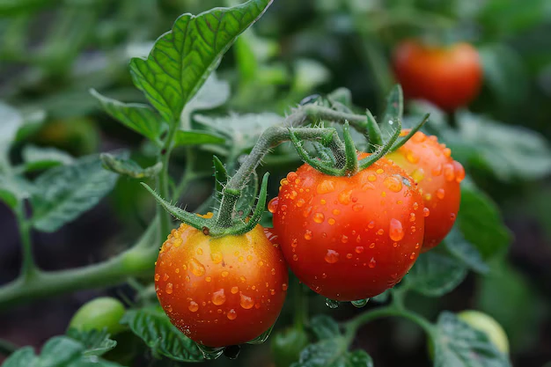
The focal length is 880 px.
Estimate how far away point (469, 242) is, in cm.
42.3
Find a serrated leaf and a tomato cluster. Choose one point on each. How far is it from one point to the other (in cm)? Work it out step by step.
Serrated leaf: pixel (69, 192), depth ≈ 38.7 cm
Tomato cluster: pixel (311, 244), depth ≈ 29.1 cm
Gap in the image plane ≈ 10.4 cm
Depth gap = 38.7 - 29.1 = 9.6 cm
Total distance = √(gap in the image plane² + depth gap²) = √(10.4² + 9.6²) = 14.2 cm
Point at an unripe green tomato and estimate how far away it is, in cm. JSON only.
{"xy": [99, 315], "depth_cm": 35.5}
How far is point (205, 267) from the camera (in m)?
0.29
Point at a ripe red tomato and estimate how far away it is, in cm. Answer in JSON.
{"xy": [349, 229], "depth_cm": 28.9}
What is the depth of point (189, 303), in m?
0.29
